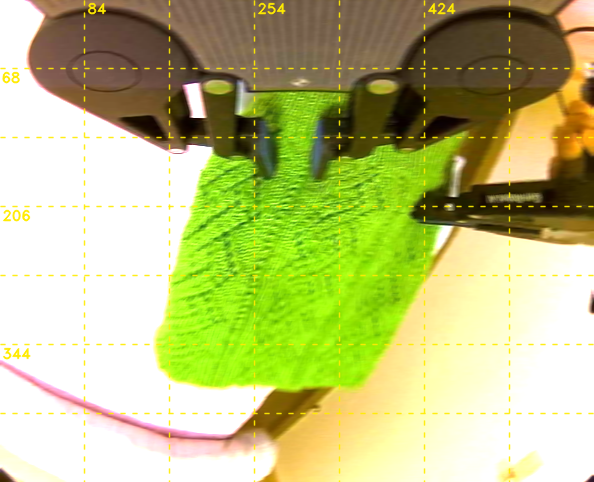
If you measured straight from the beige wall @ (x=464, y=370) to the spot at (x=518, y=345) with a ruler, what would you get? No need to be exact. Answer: The distance of the beige wall @ (x=464, y=370) from the spot at (x=518, y=345) is about 10 inches.
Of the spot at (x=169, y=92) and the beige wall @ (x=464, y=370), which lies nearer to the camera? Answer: Weighing the spot at (x=169, y=92) against the beige wall @ (x=464, y=370) for camera distance, the nearer is the spot at (x=169, y=92).
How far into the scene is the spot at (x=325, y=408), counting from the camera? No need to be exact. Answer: The estimated depth of the spot at (x=325, y=408) from the camera is 53 inches.
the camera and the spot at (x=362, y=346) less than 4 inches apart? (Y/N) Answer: N.
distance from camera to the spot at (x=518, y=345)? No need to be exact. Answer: The spot at (x=518, y=345) sits 27 inches from the camera.
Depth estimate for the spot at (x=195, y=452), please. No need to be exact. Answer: The spot at (x=195, y=452) sits 17 inches from the camera.
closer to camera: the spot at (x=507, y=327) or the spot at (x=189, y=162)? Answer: Of the spot at (x=507, y=327) and the spot at (x=189, y=162), the lower depth value goes to the spot at (x=189, y=162).
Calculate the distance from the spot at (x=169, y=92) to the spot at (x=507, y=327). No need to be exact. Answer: Straight-line distance, the spot at (x=169, y=92) to the spot at (x=507, y=327): 44 inches.
